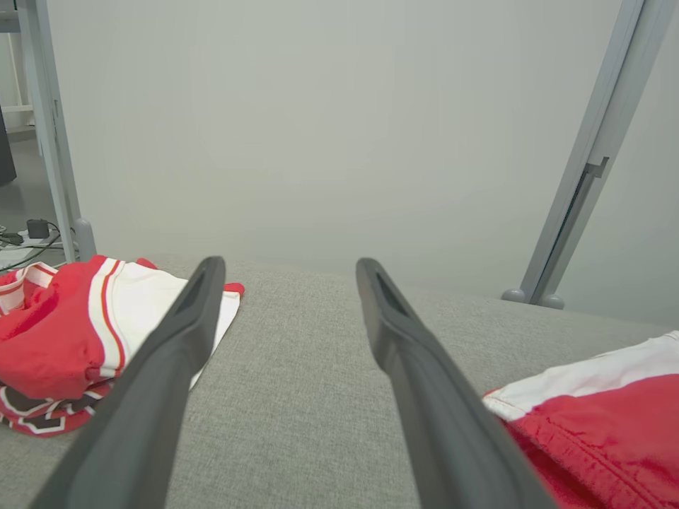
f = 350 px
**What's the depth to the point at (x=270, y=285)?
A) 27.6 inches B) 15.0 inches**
B)

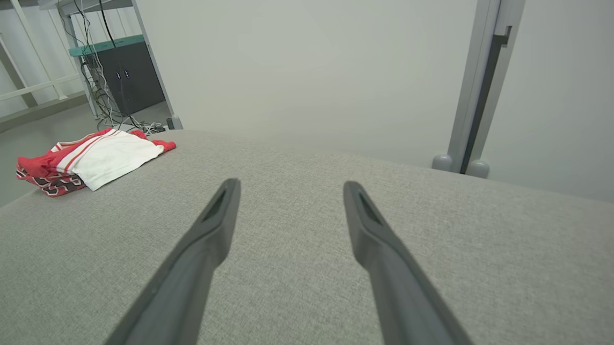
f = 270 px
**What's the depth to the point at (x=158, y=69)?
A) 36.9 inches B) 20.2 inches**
A)

